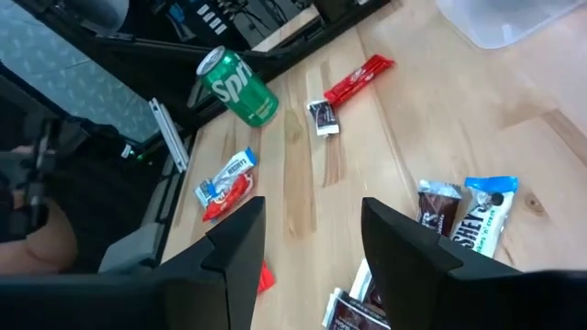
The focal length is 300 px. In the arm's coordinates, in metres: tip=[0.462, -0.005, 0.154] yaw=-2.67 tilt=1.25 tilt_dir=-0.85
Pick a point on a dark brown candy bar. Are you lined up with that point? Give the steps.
Dark brown candy bar: at (438, 193)
Where the gripper would land if it went straight down: (446, 326)
Gap right in the image: about 0.030 m (measured in the arm's xy plane; from this camera angle, the point appears left of the landing spot)
Gap up in the image: about 0.083 m
Image right, in the arm's axes = (cos(yaw), sin(yaw)) = (cos(-2.67), sin(-2.67)) = (-0.891, -0.454)
Image up, in the arm's axes = (-sin(yaw), cos(yaw)) = (0.454, -0.891)
Move = gap right * image right + gap up * image up = 0.030 * (-0.891, -0.454) + 0.083 * (0.454, -0.891) = (0.011, -0.088) m
Goal = tip + move = (0.462, -0.005) + (0.011, -0.088) = (0.473, -0.093) m
Length of the move = sqrt(0.011^2 + (-0.088)^2) = 0.089 m
Lined up (within 0.02 m)? 0.089 >= 0.02, so no
